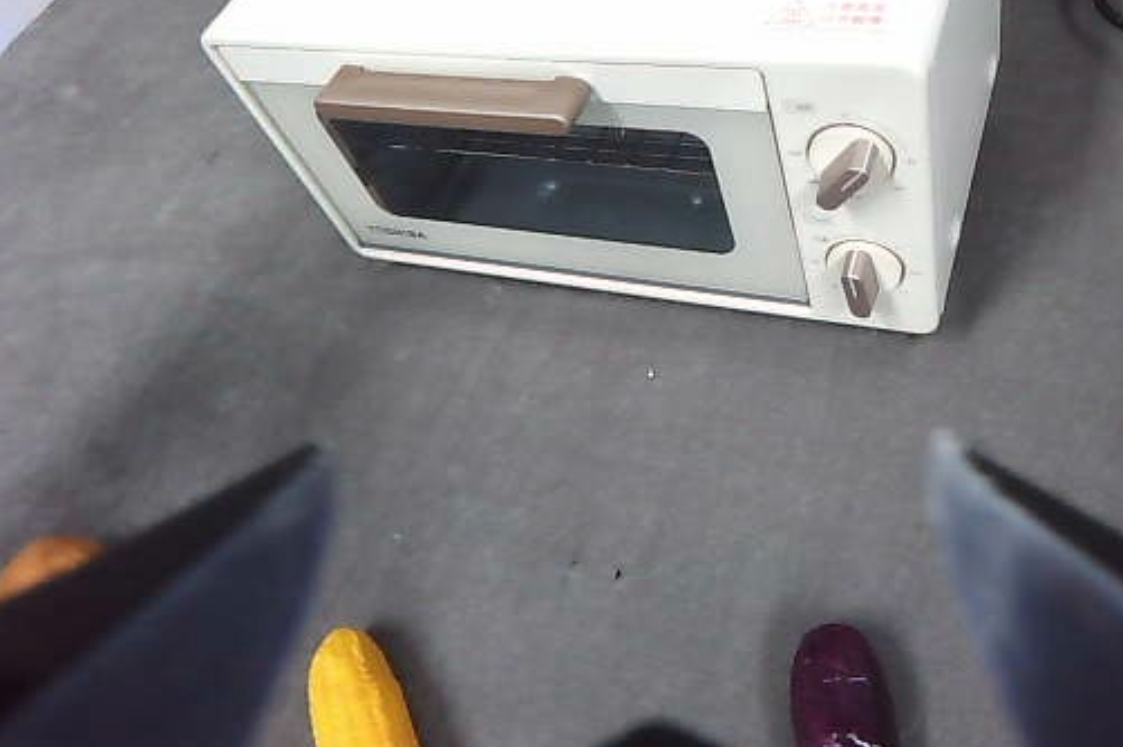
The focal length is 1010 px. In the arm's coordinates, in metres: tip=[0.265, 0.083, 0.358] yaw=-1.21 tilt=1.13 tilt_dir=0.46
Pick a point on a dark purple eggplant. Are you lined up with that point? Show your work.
Dark purple eggplant: at (846, 743)
Going straight down, the gripper lands: below the image
Gap right in the image ≈ 0.024 m
Gap up in the image ≈ 0.060 m
Image right, in the arm's axes = (cos(yaw), sin(yaw)) = (cos(-1.21), sin(-1.21)) = (0.353, -0.936)
Image up, in the arm's axes = (-sin(yaw), cos(yaw)) = (0.936, 0.353)
Move = gap right * image right + gap up * image up = 0.024 * (0.353, -0.936) + 0.060 * (0.936, 0.353) = (0.065, -0.001) m
Goal = tip + move = (0.265, 0.083) + (0.065, -0.001) = (0.330, 0.082) m
Length of the move = sqrt(0.065^2 + (-0.001)^2) = 0.065 m
Lined up (within 0.02 m)? 0.065 >= 0.02, so no
